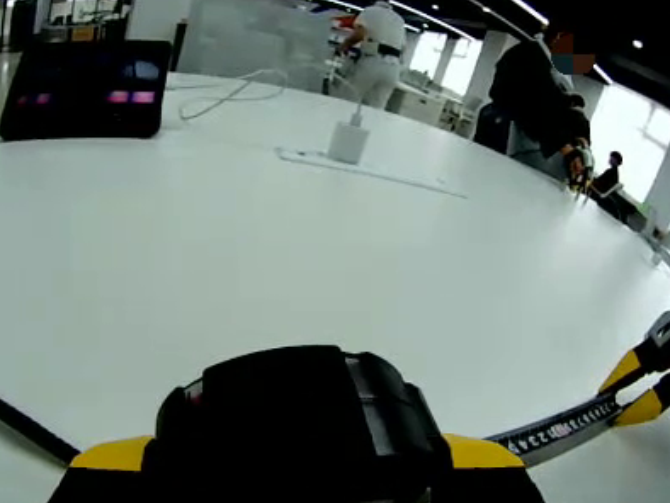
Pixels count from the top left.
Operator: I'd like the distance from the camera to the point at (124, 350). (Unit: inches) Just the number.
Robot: 6.1
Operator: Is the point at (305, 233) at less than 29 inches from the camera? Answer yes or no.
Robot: yes
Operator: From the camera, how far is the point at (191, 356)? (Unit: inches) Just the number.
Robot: 6.6
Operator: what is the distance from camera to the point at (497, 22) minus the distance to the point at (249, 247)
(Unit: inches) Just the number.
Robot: 168.6
